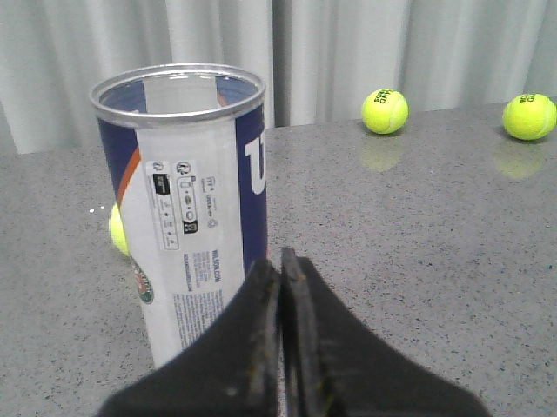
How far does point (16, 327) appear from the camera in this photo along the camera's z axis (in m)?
0.342

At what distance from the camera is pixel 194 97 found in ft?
0.760

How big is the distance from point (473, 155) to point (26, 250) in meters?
0.550

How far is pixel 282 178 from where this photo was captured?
1.773ft

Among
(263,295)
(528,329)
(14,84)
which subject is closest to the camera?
(263,295)

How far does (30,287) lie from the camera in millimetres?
379

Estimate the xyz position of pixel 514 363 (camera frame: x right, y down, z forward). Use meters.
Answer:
(0.168, 0.124, 0.306)

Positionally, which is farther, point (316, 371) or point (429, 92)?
point (429, 92)

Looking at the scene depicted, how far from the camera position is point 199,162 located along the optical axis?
0.174 m

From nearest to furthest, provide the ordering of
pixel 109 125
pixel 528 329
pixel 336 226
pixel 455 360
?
pixel 109 125 < pixel 455 360 < pixel 528 329 < pixel 336 226

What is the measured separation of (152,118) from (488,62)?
75.9 centimetres

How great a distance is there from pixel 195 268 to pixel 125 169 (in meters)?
0.056

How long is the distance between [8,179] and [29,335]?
0.292 metres

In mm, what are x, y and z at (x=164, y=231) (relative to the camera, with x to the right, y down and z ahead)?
(-51, 19, 190)

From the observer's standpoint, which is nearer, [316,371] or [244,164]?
[316,371]

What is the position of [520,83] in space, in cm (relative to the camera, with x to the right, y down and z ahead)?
(43.8, -19.1, 78.1)

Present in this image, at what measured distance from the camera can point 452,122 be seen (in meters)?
0.688

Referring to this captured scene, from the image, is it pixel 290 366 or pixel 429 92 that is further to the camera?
pixel 429 92

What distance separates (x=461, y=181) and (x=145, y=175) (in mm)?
448

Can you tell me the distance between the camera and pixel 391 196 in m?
0.499

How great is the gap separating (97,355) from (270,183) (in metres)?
0.278

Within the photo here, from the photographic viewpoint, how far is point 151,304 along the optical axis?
218 millimetres

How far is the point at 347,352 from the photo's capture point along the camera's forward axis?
0.069m
